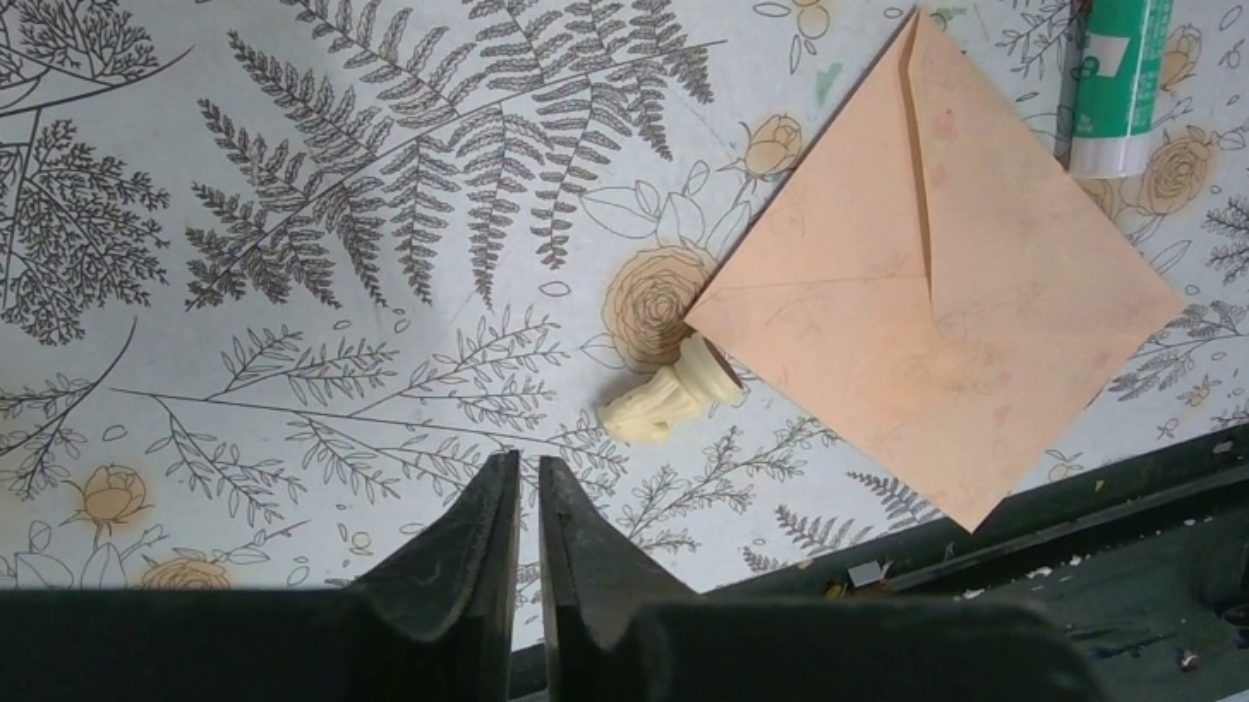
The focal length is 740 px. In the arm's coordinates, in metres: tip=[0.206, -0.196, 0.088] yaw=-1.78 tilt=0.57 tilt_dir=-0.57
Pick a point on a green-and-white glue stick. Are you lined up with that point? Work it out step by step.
Green-and-white glue stick: at (1126, 18)
Spot straight below the gripper: (471, 353)
Error right in the picture ≈ 0.189 m
Error up in the picture ≈ 0.096 m
Picture right, in the arm's axes = (cos(yaw), sin(yaw)) = (cos(-1.78), sin(-1.78)) = (-0.208, -0.978)
Picture up, in the arm's axes = (-sin(yaw), cos(yaw)) = (0.978, -0.208)
Move = error right · picture right + error up · picture up = 0.189 · (-0.208, -0.978) + 0.096 · (0.978, -0.208) = (0.055, -0.205) m
Goal = tip + move = (0.206, -0.196) + (0.055, -0.205) = (0.261, -0.401) m
Length of the move = √(0.055² + (-0.205)²) = 0.212 m
Lined up (within 0.02 m)? 0.212 ≥ 0.02, so no
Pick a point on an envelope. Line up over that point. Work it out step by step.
Envelope: at (935, 294)
Spot straight below the gripper: (471, 353)
Error right in the picture ≈ 0.154 m
Error up in the picture ≈ 0.013 m
Picture right, in the arm's axes = (cos(yaw), sin(yaw)) = (cos(-1.78), sin(-1.78)) = (-0.208, -0.978)
Picture up, in the arm's axes = (-sin(yaw), cos(yaw)) = (0.978, -0.208)
Move = error right · picture right + error up · picture up = 0.154 · (-0.208, -0.978) + 0.013 · (0.978, -0.208) = (-0.019, -0.153) m
Goal = tip + move = (0.206, -0.196) + (-0.019, -0.153) = (0.187, -0.349) m
Length of the move = √((-0.019)² + (-0.153)²) = 0.154 m
Lined up before the move (within 0.02 m)? 0.154 ≥ 0.02, so no
